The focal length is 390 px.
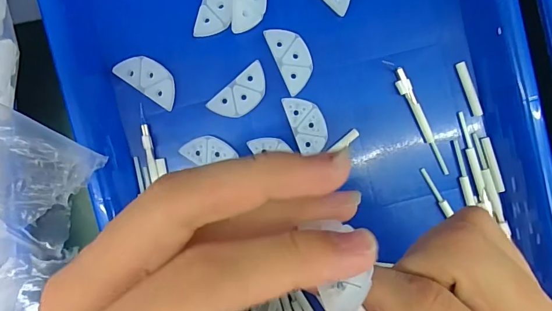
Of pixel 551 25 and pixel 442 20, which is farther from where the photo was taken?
pixel 442 20

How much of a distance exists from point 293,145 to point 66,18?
0.476 ft

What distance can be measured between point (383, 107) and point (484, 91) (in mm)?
59

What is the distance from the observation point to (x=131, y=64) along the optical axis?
0.228 meters

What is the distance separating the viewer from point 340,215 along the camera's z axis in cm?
14.7

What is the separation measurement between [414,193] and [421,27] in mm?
101

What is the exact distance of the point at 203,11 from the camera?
0.226 meters

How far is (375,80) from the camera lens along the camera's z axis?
244 mm

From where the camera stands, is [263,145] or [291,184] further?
[263,145]

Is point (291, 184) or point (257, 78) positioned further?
point (257, 78)

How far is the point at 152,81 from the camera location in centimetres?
22.9

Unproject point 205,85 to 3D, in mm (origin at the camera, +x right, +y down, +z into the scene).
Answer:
(-43, -42, 237)

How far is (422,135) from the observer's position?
0.237 m

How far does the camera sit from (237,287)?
100mm

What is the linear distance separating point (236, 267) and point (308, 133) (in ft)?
0.459

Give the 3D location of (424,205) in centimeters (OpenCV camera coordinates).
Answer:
(9.1, 3.1, 24.1)

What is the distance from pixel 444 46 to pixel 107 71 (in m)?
0.202

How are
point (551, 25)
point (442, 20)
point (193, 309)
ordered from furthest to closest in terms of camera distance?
point (442, 20) → point (551, 25) → point (193, 309)

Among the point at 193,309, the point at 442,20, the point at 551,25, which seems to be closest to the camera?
the point at 193,309

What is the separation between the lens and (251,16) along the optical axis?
0.731 feet

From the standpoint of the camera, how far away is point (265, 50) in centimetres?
23.1

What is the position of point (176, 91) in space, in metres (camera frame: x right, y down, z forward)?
(-0.060, -0.039, 0.236)

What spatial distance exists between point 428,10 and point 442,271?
0.171 metres
